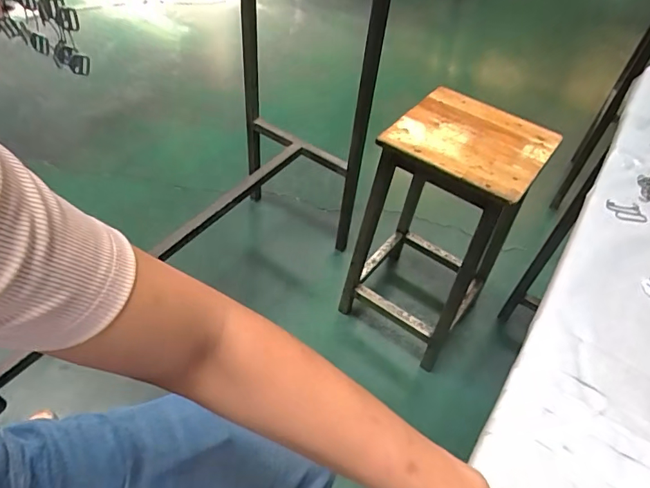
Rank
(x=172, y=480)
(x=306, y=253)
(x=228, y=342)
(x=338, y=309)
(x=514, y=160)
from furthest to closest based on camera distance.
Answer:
(x=306, y=253)
(x=338, y=309)
(x=514, y=160)
(x=172, y=480)
(x=228, y=342)

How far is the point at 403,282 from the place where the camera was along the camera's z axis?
1.564m

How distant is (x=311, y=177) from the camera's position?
1.649 metres

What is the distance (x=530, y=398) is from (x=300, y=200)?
1.395 meters

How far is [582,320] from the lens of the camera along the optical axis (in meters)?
0.468

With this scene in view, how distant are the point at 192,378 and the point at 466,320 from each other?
1.385 m

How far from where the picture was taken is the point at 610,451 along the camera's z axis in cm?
38.4

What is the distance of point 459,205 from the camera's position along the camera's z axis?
181.0cm

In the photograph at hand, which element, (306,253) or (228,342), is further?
(306,253)

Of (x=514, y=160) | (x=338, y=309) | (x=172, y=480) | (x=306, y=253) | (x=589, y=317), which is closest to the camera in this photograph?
(x=172, y=480)

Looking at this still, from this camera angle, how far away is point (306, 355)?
0.309 metres

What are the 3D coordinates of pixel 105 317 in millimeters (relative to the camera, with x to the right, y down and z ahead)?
(-106, 36, 225)

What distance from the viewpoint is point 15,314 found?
0.196m

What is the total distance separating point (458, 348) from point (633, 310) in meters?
0.928

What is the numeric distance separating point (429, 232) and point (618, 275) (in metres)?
1.341

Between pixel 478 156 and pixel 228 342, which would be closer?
pixel 228 342

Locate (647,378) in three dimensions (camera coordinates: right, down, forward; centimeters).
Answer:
(30.3, 12.6, 43.7)

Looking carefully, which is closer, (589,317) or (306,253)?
(589,317)

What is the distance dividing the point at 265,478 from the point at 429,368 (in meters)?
0.898

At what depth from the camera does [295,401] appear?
0.967 ft

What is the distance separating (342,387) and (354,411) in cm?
1.7

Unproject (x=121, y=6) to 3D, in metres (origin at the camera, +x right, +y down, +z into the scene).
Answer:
(-1.043, -1.221, 2.390)

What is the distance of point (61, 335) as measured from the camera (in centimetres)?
21.6
